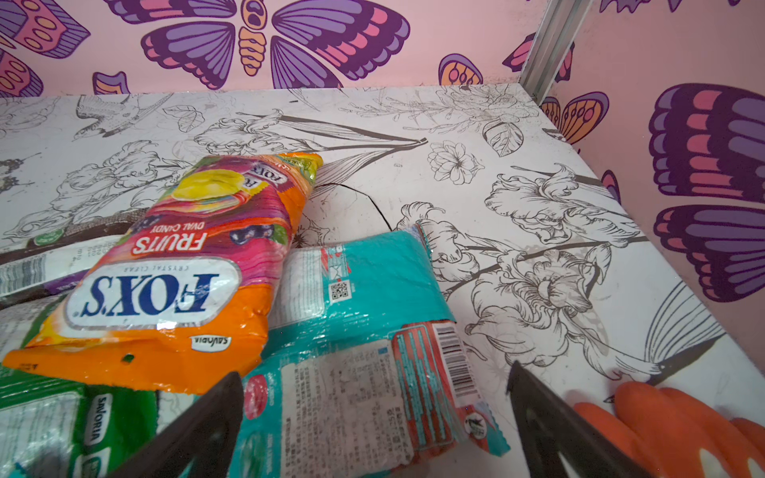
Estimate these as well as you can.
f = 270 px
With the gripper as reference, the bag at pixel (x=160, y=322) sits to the left.
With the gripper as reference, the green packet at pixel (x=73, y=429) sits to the left.
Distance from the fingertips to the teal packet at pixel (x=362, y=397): 45mm.
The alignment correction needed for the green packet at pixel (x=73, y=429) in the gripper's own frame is 143mm to the left and 49mm down.
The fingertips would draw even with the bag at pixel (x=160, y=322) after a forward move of 38mm.
